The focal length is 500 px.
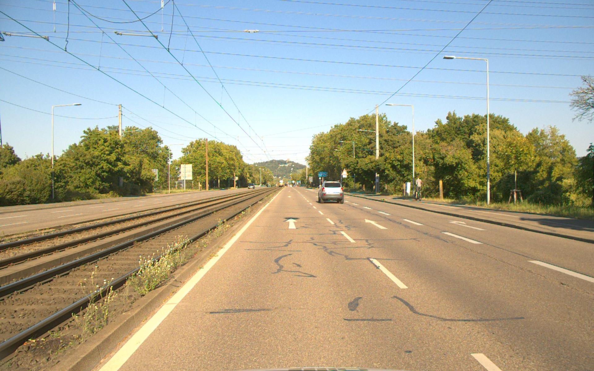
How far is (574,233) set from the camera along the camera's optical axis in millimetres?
14699

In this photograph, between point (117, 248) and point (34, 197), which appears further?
point (34, 197)

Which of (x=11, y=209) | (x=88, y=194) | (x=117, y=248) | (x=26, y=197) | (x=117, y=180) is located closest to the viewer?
(x=117, y=248)

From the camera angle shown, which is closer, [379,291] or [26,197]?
[379,291]

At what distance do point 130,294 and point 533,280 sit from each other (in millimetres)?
6167

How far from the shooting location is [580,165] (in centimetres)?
2595

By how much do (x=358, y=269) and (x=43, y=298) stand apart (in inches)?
200

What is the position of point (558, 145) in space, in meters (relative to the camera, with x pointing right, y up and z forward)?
(37.65, 5.22, 73.39)

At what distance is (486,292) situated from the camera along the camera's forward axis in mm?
7063

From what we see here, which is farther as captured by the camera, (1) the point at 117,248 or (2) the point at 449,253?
(1) the point at 117,248

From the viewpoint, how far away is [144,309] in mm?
5626

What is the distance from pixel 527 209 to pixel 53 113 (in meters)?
40.4

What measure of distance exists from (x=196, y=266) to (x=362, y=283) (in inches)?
117

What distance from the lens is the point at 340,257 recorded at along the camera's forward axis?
10299mm

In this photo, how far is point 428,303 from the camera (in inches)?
254

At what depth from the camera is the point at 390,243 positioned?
1265cm

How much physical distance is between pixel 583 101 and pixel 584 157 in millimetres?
8048

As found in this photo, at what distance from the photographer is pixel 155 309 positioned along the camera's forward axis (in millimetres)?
5920

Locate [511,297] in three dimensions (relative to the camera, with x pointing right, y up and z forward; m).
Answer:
(2.82, -1.48, 6.73)

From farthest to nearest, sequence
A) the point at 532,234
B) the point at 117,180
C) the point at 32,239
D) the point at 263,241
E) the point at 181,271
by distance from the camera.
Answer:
the point at 117,180, the point at 532,234, the point at 32,239, the point at 263,241, the point at 181,271

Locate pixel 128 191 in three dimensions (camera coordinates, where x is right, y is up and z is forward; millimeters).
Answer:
(-22731, -1105, 65423)

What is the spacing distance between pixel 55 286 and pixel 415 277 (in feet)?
19.2

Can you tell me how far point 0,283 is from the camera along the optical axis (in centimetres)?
812
